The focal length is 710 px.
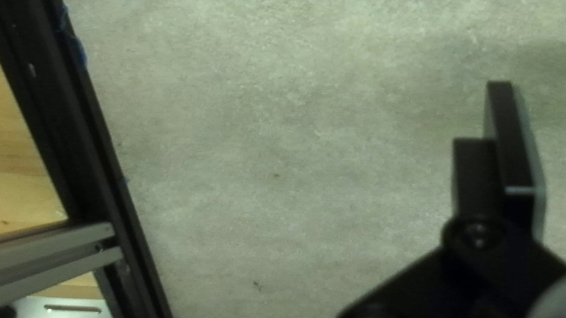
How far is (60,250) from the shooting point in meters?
0.302

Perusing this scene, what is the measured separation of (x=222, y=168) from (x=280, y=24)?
8.8cm

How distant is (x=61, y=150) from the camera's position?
314 mm

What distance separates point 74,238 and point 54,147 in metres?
0.038

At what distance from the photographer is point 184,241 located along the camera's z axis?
0.377 metres

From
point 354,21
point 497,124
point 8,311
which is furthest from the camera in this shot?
point 8,311

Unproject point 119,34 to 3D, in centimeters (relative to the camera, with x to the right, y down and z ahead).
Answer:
(-6.1, -4.8, 28.5)

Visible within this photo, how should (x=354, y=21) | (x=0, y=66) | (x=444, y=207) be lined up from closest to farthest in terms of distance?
(x=354, y=21), (x=0, y=66), (x=444, y=207)

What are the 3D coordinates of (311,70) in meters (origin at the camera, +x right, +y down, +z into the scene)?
(0.011, -0.035, 0.281)

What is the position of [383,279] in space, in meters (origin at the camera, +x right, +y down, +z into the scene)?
(0.053, 0.062, 0.374)

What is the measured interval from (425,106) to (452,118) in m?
0.013

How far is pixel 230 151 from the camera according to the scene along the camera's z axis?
32.3cm

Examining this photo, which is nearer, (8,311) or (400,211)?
(400,211)

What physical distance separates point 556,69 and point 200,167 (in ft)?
0.535

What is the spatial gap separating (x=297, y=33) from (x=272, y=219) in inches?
4.46

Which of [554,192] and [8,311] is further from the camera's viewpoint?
[8,311]

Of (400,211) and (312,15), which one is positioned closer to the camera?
(312,15)

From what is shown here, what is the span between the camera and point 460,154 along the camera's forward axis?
13.2cm

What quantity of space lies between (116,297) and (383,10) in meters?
0.215

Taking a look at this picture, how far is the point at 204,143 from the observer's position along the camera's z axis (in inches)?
12.68

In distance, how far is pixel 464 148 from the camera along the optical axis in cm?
13.4

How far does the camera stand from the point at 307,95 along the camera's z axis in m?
0.291

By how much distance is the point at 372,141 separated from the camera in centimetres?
30.4
